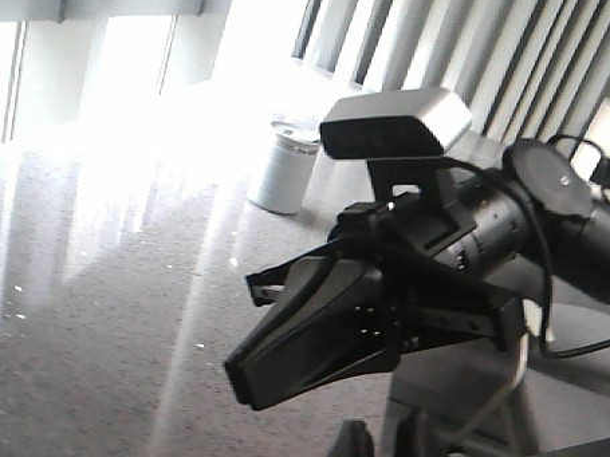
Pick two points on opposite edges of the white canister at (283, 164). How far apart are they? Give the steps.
Physical size ≈ 7.8 cm
Endpoints: (262, 158), (311, 173)
Apparent size = √((311 - 262)² + (173 - 158)²) = 51 px
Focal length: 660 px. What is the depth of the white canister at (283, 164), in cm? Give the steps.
Depth = focal length · physical size / apparent size = 660 · 7.8 / 51 = 100.9 cm
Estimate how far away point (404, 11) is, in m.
2.29
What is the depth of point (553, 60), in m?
2.22
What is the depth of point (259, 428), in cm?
61.1
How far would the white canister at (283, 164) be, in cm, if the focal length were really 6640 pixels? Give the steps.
Depth = focal length · physical size / apparent size = 6640 · 7.8 / 51 = 1015.5 cm
